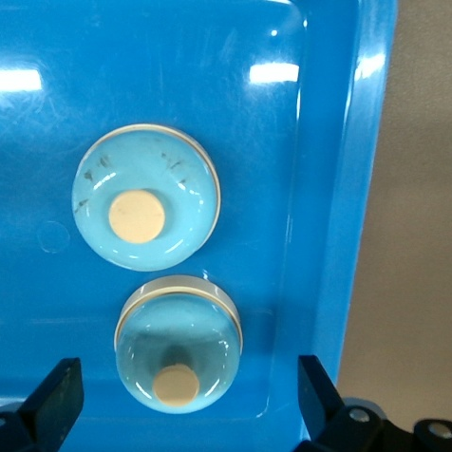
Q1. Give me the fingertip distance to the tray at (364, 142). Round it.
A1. roughly 12cm

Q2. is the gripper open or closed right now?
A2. the gripper is open, with its two fingers spread apart.

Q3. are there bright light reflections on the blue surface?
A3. yes, there are bright reflections on it.

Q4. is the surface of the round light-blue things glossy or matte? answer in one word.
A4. glossy

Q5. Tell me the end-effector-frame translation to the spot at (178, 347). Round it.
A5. left: 0cm, up: 1cm, back: 1cm

